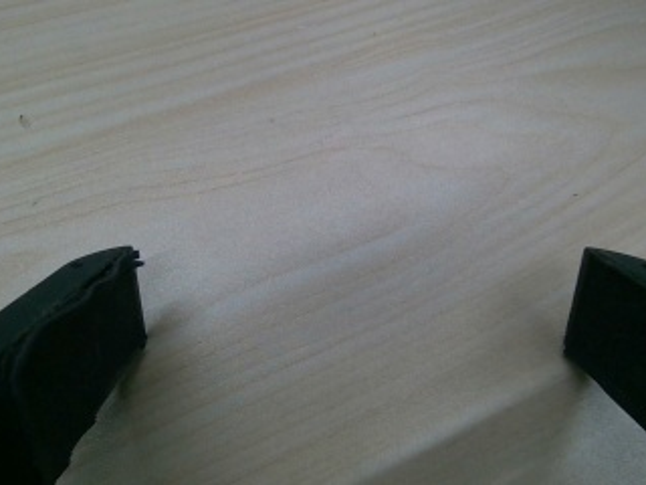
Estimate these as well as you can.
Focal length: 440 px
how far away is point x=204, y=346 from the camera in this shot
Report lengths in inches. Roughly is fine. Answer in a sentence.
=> Point x=204, y=346 lies at roughly 4 in from the camera.
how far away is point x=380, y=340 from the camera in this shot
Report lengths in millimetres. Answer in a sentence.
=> Looking through the camera, point x=380, y=340 is about 98 mm away.
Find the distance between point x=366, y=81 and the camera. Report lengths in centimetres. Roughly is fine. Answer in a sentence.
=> Point x=366, y=81 lies at roughly 13 cm from the camera.
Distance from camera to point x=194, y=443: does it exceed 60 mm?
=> yep
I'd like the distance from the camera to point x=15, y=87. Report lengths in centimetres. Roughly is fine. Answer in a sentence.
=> The estimated depth of point x=15, y=87 from the camera is 13 cm.
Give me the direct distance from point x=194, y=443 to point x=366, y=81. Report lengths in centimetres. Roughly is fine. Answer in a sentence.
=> The Euclidean distance from point x=194, y=443 to point x=366, y=81 measures 11 cm.
